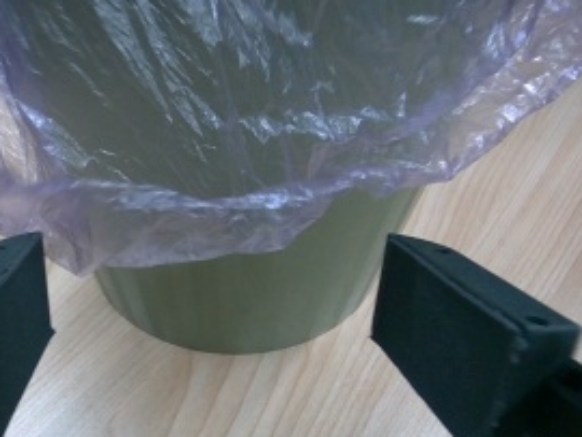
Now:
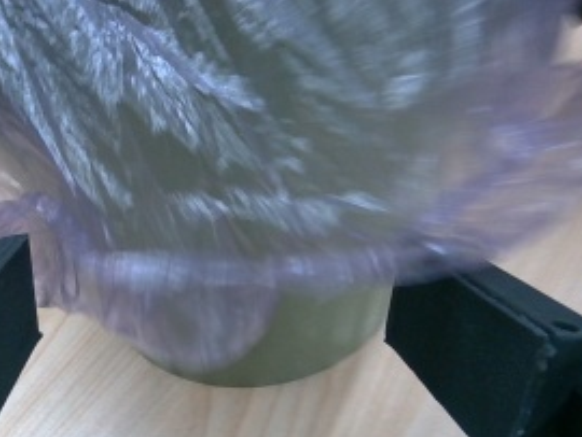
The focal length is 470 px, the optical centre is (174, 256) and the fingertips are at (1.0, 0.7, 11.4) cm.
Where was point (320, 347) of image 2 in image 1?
[305, 318]
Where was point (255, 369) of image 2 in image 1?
[241, 335]
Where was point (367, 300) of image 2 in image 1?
[355, 278]
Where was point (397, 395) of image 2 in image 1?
[372, 369]
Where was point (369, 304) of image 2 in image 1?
[356, 282]
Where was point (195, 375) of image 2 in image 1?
[177, 339]
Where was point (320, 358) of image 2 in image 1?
[303, 329]
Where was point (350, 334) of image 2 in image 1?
[334, 310]
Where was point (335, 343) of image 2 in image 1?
[319, 316]
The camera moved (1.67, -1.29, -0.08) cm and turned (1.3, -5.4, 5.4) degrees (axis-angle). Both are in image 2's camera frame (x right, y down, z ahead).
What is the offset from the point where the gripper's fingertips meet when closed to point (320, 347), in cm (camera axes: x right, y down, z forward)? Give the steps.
Same point in image 1: (305, 318)
Lens distortion: small
Corrected for the turn = (305, 318) rotated by (-1.3, 5.4, -5.4) degrees = (361, 316)
Disparity in x = 361 − 320 = 41 px
Pixels from centre = 361 − 174 = 187 px
Depth = (focal length × move right − pixels from centre × move ahead) / disparity = (470 × 1.67 − 187 × (-0.08)) / 41 = (784.9 − (-14.96)) / 41 = 799.86 / 41 = 19.5 cm
Right of the camera = (x − centre x) × depth / focal length = (320 − 174) × 19.5 / 470 = 6.1 cm
Down from the camera = (y − centre y) × depth / focal length = (347 − 256) × 19.5 / 470 = 3.8 cm
From the fingertips = (right, down, depth) − fingertips = (6.1, 3.8, 19.5) − (1.0, 0.7, 11.4) = (5.1, 3.1, 8.1) cm
Between the fingers? no
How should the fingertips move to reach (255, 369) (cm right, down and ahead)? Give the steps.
Same point in image 1: (241, 335)
Lens distortion: small
Corrected for the turn = (241, 335) rotated by (-1.3, 5.4, -5.4) degrees = (295, 339)
Disparity in x = 295 − 255 = 40 px
Pixels from centre = 295 − 174 = 121 px
Depth = (focal length × move right − pixels from centre × move ahead) / disparity = (470 × 1.67 − 121 × (-0.08)) / 40 = (784.9 − (-9.68)) / 40 = 794.58 / 40 = 19.9 cm
Right of the camera = (x − centre x) × depth / focal length = (255 − 174) × 19.9 / 470 = 3.4 cm
Down from the camera = (y − centre y) × depth / focal length = (369 − 256) × 19.9 / 470 = 4.8 cm
From the fingertips = (right, down, depth) − fingertips = (3.4, 4.8, 19.9) − (1.0, 0.7, 11.4) = (2.4, 4.1, 8.5) cm
Between the fingers? no
